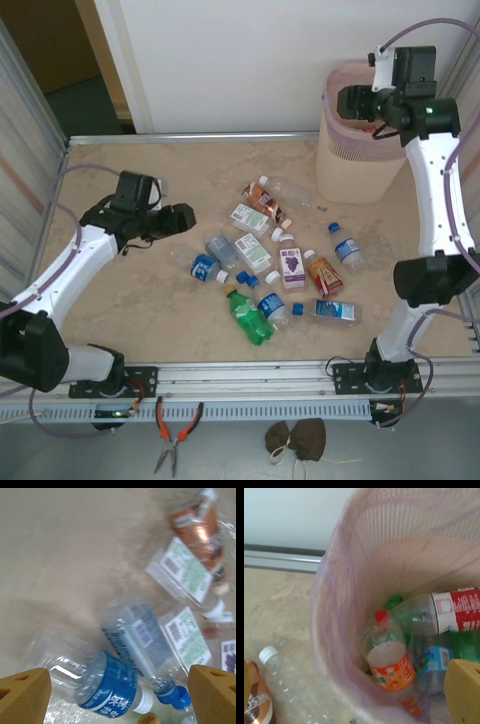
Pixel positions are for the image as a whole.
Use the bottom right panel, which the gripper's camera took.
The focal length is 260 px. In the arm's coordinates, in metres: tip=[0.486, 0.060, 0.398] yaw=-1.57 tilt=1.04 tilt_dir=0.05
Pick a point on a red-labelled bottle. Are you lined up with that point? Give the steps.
Red-labelled bottle: pixel (453, 611)
Where the gripper would land if lowered vertically: (357, 702)
Error right in the picture ≈ 0.129 m
Error up in the picture ≈ 0.139 m
Picture right, in the arm's axes = (cos(yaw), sin(yaw)) = (cos(-1.57), sin(-1.57)) = (0.001, -1.000)
Picture up, in the arm's axes = (-sin(yaw), cos(yaw)) = (1.000, 0.001)
Move = error right × picture right + error up × picture up = 0.129 × (0.001, -1.000) + 0.139 × (1.000, 0.001) = (0.139, -0.129) m
Target = tip + move = (0.486, 0.060) + (0.139, -0.129) = (0.625, -0.069) m
Distance to move = √(0.139² + (-0.129)²) = 0.190 m
Lined up (within 0.02 m)? 0.190 ≥ 0.02, so no
